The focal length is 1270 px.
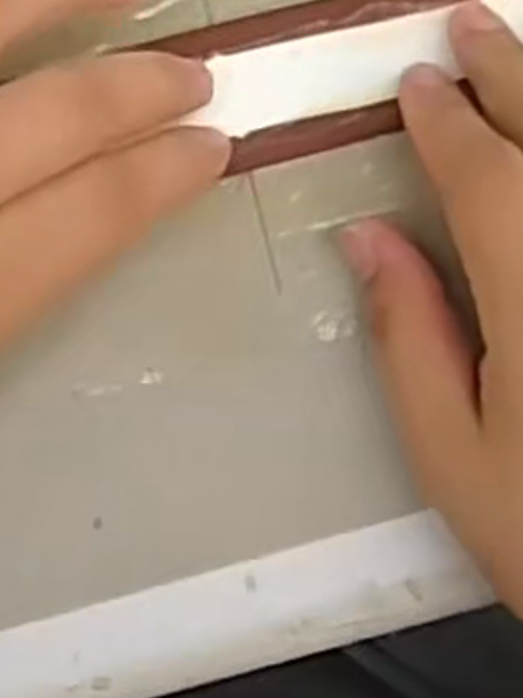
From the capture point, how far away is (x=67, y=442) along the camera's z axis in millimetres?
297

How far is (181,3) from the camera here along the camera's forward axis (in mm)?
305

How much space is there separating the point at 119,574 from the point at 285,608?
1.58 inches

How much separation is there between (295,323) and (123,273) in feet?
0.14

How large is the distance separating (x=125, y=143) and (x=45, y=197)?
0.075 feet

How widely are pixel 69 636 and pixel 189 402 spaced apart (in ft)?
0.20

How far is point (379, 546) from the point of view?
30.0cm

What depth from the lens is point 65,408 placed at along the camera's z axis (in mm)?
297

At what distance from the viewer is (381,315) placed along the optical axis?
288 millimetres

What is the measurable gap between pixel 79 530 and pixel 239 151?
0.320ft

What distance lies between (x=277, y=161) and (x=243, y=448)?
2.72 inches

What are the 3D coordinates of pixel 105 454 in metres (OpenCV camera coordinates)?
(-0.037, 0.025, 0.298)

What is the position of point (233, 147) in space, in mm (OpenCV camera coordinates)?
(-7, -48, 300)

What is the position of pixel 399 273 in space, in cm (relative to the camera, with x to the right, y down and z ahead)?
(3.1, -1.7, 28.6)

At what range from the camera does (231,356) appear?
302 millimetres

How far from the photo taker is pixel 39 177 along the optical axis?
0.818ft

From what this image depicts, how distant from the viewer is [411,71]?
30.3cm

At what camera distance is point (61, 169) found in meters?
0.25
